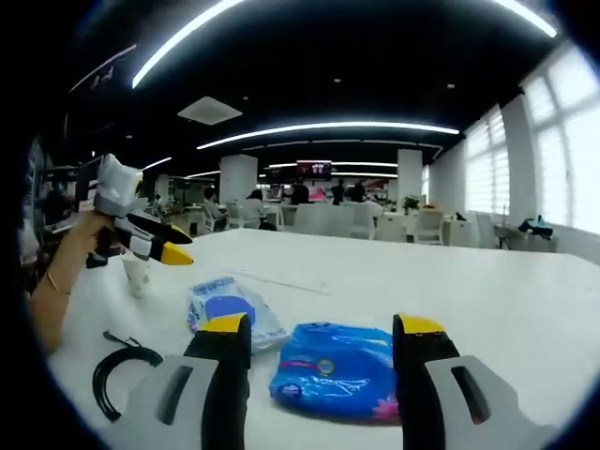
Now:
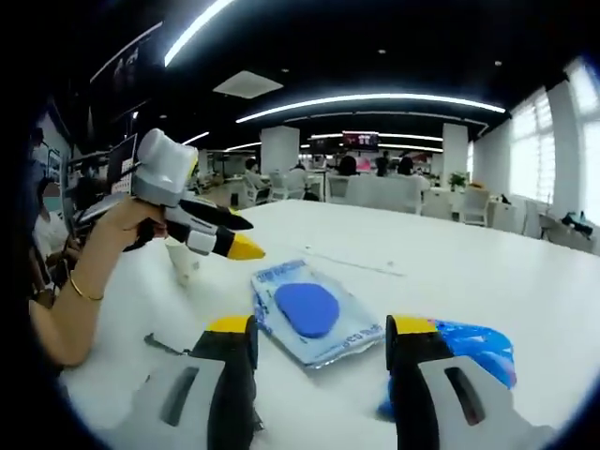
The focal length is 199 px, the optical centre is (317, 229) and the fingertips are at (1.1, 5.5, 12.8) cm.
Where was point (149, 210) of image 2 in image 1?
[104, 220]
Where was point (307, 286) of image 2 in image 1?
[232, 298]
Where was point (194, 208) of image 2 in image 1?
[140, 222]
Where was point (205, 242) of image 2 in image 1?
[143, 246]
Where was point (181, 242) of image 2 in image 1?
[128, 249]
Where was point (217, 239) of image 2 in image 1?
[152, 245]
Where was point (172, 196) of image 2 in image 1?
[120, 208]
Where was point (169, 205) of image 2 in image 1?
[118, 216]
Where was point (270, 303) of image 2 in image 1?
[201, 311]
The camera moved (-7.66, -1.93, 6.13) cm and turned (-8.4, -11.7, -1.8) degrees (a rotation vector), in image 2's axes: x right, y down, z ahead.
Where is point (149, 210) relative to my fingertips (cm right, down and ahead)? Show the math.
Same point in image 1: (104, 220)
Lens distortion: too large to triangulate
Depth ≈ 16.0 cm
Right of the camera ≈ -18.6 cm
Down from the camera ≈ -2.1 cm
From the fingertips = (right, down, depth) - fingertips = (-18.6, -2.1, 16.0) - (1.1, 5.5, 12.8) = (-19.7, -7.6, 3.2) cm
Between the fingers? no
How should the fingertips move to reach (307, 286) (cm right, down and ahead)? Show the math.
Same point in image 1: (232, 298)
Lens distortion: too large to triangulate
Depth ≈ 29.4 cm
Right of the camera ≈ -1.7 cm
Down from the camera ≈ 8.7 cm
From the fingertips = (right, down, depth) - fingertips = (-1.7, 8.7, 29.4) - (1.1, 5.5, 12.8) = (-2.8, 3.2, 16.6) cm
Between the fingers? no
